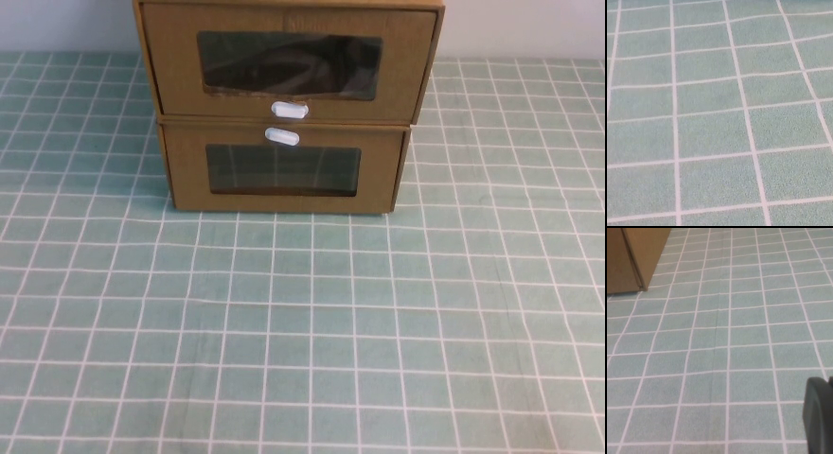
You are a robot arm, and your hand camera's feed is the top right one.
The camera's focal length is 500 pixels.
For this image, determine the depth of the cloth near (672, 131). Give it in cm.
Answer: Roughly 32.0 cm.
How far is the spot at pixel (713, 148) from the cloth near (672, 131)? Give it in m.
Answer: About 0.031 m apart.
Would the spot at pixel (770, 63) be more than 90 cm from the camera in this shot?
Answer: No.
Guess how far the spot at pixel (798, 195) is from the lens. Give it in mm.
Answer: It's roughly 277 mm from the lens.
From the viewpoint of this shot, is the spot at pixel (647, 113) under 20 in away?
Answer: Yes.
